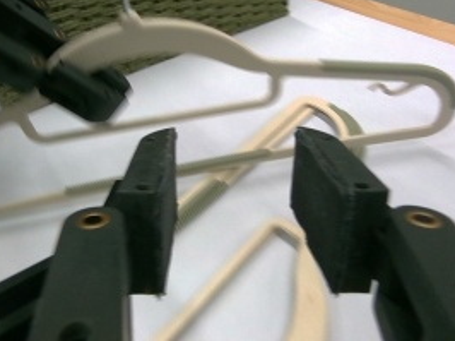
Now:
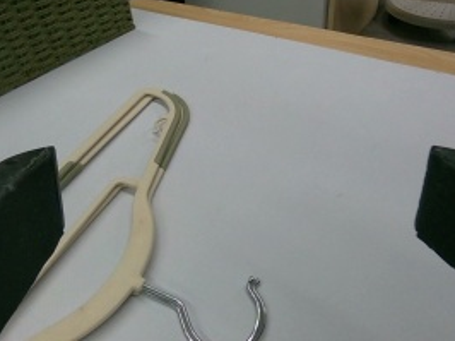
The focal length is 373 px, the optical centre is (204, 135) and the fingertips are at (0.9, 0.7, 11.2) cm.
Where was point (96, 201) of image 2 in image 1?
[246, 245]
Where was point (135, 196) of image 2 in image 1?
[300, 253]
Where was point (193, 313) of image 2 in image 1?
out of view
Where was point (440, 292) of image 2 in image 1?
out of view
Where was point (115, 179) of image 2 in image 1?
[272, 218]
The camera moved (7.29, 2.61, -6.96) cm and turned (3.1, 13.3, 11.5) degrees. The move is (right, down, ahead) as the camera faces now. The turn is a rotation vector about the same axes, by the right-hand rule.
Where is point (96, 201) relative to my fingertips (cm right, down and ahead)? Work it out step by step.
In image 1: (246, 245)
Lens distortion: small
Without the rotation = (246, 245) rotated by (-3.1, -13.3, -11.5) degrees = (183, 264)
Disparity in x = 183 - 96 = 87 px
Pixels from centre = 183 - 204 = -21 px
Depth = (focal length * move right - pixels from centre * move ahead) / disparity = (373 * 7.29 - (-21) * (-6.96)) / 87 = (2719.17 - 146.16) / 87 = 2573.01 / 87 = 29.6 cm
Right of the camera = (x - centre x) * depth / focal length = (96 - 204) * 29.6 / 373 = -8.6 cm
Down from the camera = (y - centre y) * depth / focal length = (201 - 135) * 29.6 / 373 = 5.2 cm
From the fingertips = (right, down, depth) - fingertips = (-8.6, 5.2, 29.6) - (0.9, 0.7, 11.2) = (-9.5, 4.5, 18.4) cm
Between the fingers? no
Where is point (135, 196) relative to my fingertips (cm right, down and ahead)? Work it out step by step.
In image 1: (300, 253)
Lens distortion: small
Without the rotation = (300, 253) rotated by (-3.1, -13.3, -11.5) degrees = (236, 258)
Disparity in x = 236 - 135 = 101 px
Pixels from centre = 236 - 204 = 32 px
Depth = (focal length * move right - pixels from centre * move ahead) / disparity = (373 * 7.29 - 32 * (-6.96)) / 101 = (2719.17 - (-222.72)) / 101 = 2941.89 / 101 = 29.1 cm
Right of the camera = (x - centre x) * depth / focal length = (135 - 204) * 29.1 / 373 = -5.4 cm
Down from the camera = (y - centre y) * depth / focal length = (196 - 135) * 29.1 / 373 = 4.8 cm
From the fingertips = (right, down, depth) - fingertips = (-5.4, 4.8, 29.1) - (0.9, 0.7, 11.2) = (-6.3, 4.1, 17.9) cm
Between the fingers? no
